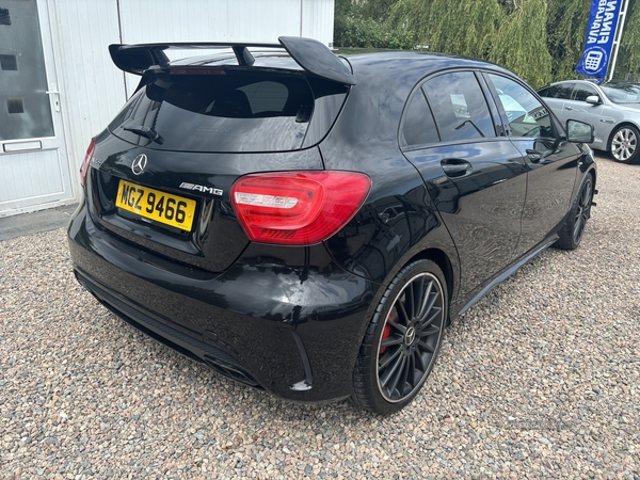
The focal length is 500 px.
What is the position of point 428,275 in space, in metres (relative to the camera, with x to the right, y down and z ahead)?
(0.50, 0.17, 2.35)

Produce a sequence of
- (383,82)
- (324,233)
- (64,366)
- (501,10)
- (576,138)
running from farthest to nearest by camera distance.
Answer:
(501,10), (576,138), (64,366), (383,82), (324,233)

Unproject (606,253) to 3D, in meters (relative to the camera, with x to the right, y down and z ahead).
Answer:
(2.65, 0.12, 4.66)

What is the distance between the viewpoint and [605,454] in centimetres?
216

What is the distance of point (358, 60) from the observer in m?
2.30

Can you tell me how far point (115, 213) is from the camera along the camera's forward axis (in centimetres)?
232

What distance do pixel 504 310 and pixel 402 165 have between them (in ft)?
5.74

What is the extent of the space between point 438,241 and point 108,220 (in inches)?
60.7

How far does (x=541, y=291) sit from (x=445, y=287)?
161cm

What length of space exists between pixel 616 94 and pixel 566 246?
7.38 meters

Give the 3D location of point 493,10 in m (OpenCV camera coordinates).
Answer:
(4.63, -6.14, 13.45)

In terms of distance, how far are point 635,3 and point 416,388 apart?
1768 centimetres

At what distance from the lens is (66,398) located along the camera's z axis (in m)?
2.38

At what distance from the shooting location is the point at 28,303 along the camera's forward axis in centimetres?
328

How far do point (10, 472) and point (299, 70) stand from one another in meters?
1.93

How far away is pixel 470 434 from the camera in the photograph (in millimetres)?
2248

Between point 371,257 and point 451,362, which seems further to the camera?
point 451,362

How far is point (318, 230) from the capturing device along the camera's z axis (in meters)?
1.82

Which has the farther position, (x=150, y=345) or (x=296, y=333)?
(x=150, y=345)

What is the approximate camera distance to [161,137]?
84.4 inches

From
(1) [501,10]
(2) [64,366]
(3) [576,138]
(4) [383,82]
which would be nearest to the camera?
(4) [383,82]

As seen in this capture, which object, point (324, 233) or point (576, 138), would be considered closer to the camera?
point (324, 233)

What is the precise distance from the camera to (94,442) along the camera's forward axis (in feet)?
6.93
